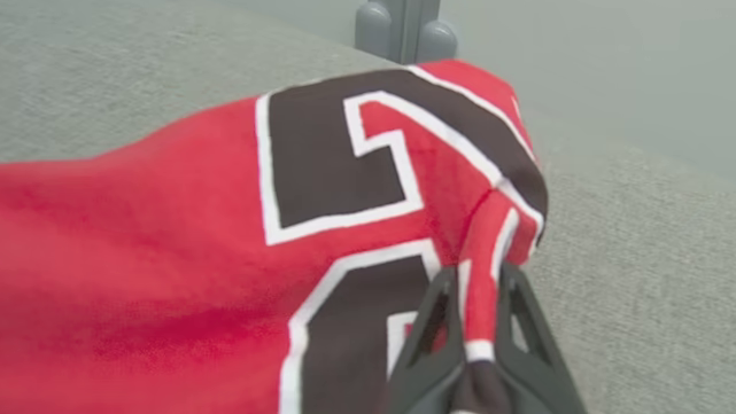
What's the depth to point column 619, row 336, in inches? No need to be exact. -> 7 in
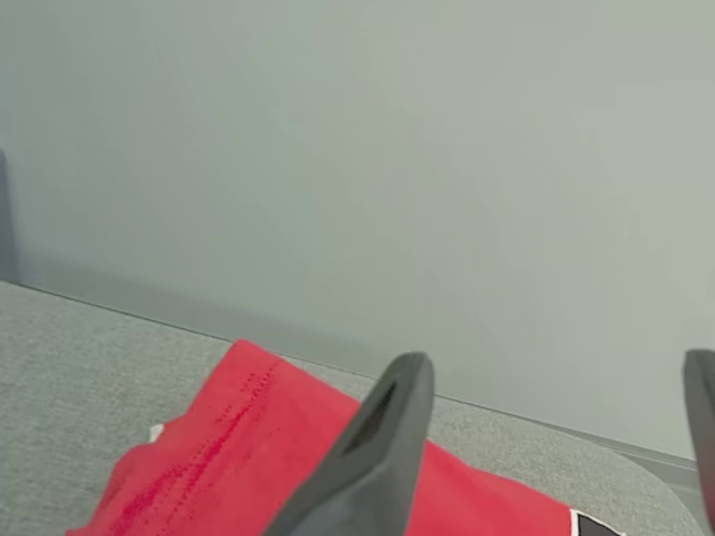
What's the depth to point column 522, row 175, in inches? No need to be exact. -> 22 in
